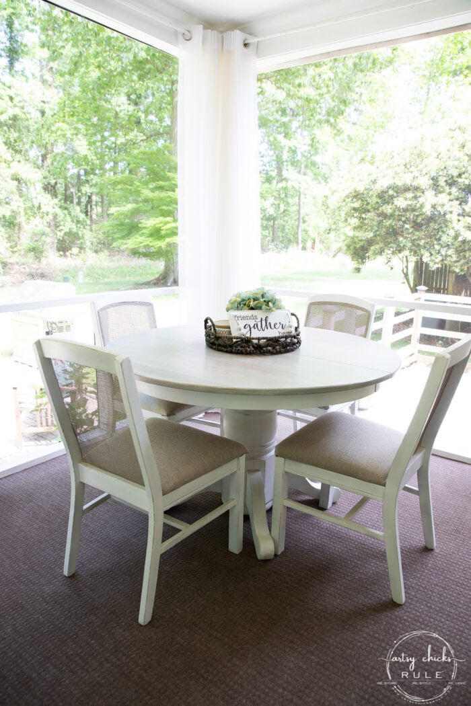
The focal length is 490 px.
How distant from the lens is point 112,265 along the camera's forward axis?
3229 mm

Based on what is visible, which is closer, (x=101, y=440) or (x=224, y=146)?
(x=101, y=440)

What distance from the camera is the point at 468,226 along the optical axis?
2.92 metres

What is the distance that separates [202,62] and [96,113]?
2.66 feet

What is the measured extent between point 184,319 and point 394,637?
7.92 ft

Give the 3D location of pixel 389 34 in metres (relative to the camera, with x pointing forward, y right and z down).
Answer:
(2.87, 0.90, -1.86)

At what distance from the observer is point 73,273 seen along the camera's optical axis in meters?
2.99

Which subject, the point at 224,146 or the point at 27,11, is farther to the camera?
the point at 224,146

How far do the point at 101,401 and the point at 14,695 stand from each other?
856 millimetres

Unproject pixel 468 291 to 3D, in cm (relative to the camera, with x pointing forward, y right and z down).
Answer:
(299, 142, -37)

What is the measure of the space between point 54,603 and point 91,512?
0.58m

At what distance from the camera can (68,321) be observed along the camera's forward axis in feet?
9.86

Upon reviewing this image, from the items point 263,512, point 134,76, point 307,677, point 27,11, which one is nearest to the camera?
point 307,677

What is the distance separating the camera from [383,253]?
329 cm

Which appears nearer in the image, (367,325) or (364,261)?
(367,325)

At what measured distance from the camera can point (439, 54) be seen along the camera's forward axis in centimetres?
291

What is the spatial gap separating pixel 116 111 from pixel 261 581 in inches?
110

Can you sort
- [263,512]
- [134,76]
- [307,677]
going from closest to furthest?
[307,677] < [263,512] < [134,76]

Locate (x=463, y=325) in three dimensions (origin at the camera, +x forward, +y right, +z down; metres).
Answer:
(3.06, 1.42, -0.17)

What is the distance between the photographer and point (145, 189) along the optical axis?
11.0ft

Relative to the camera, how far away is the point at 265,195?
12.4ft

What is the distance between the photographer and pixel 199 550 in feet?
6.69

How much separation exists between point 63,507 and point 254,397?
4.11ft
